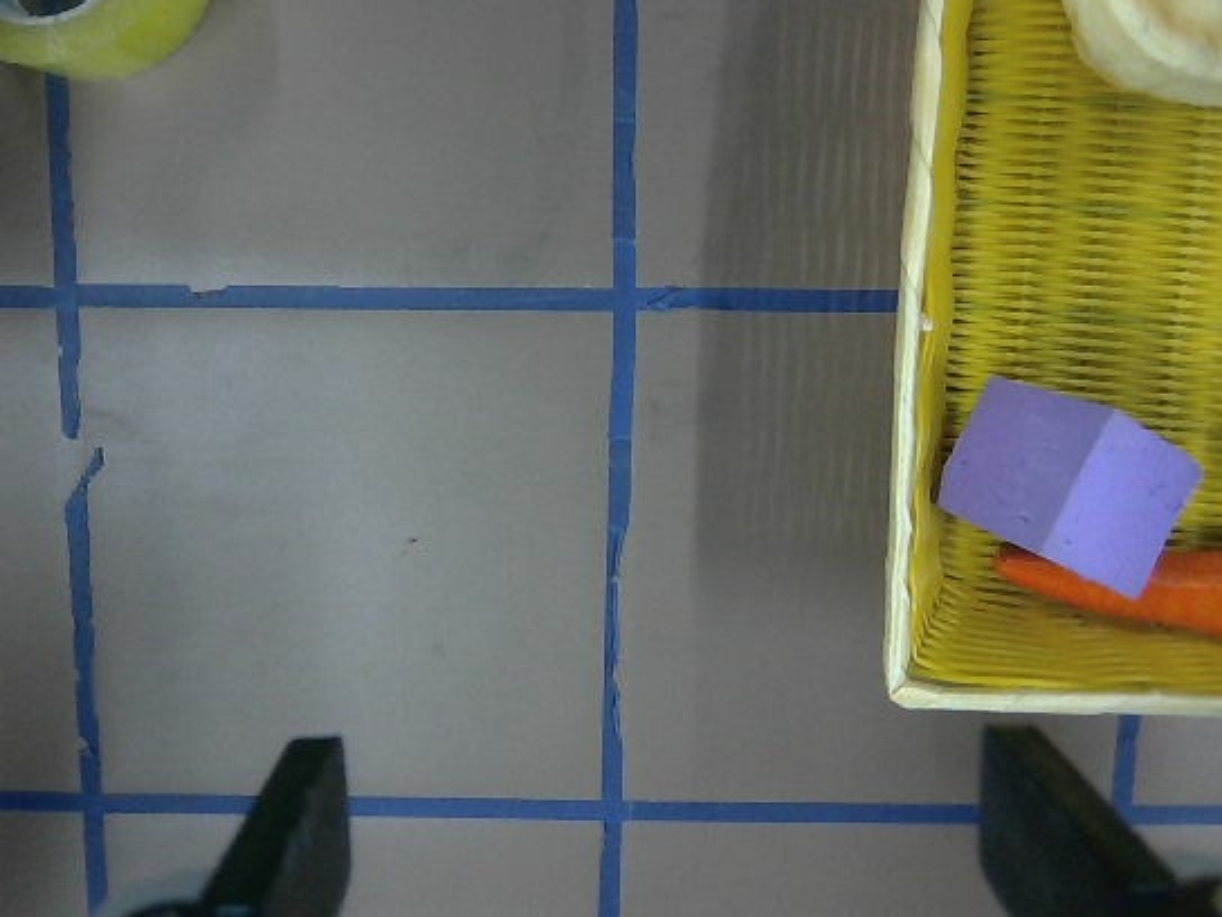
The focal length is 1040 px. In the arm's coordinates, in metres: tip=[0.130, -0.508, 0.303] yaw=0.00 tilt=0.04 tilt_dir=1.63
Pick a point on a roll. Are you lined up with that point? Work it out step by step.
Roll: at (149, 7)
Spot straight below the gripper: (614, 464)
Offset right in the picture ≈ -0.176 m
Offset up in the picture ≈ 0.187 m
Picture right, in the arm's axes = (cos(yaw), sin(yaw)) = (cos(0.00), sin(0.00)) = (1.000, 0.000)
Picture up, in the arm's axes = (-sin(yaw), cos(yaw)) = (0.000, 1.000)
Move = offset right × picture right + offset up × picture up = -0.176 × (1.000, 0.000) + 0.187 × (0.000, 1.000) = (-0.176, 0.187) m
Target = tip + move = (0.130, -0.508) + (-0.176, 0.187) = (-0.046, -0.321) m
Distance to move = √((-0.176)² + 0.187²) = 0.257 m
Lined up (within 0.02 m)? 0.257 ≥ 0.02, so no
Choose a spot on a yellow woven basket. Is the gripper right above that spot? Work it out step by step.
Yellow woven basket: at (1101, 232)
Spot straight below the gripper: (614, 464)
Offset right in the picture ≈ 0.207 m
Offset up in the picture ≈ 0.098 m
Picture right, in the arm's axes = (cos(yaw), sin(yaw)) = (cos(0.00), sin(0.00)) = (1.000, 0.000)
Picture up, in the arm's axes = (-sin(yaw), cos(yaw)) = (0.000, 1.000)
Move = offset right × picture right + offset up × picture up = 0.207 × (1.000, 0.000) + 0.098 × (0.000, 1.000) = (0.207, 0.098) m
Target = tip + move = (0.130, -0.508) + (0.207, 0.098) = (0.337, -0.410) m
Distance to move = √(0.207² + 0.098²) = 0.229 m
Lined up (within 0.02 m)? 0.229 ≥ 0.02, so no
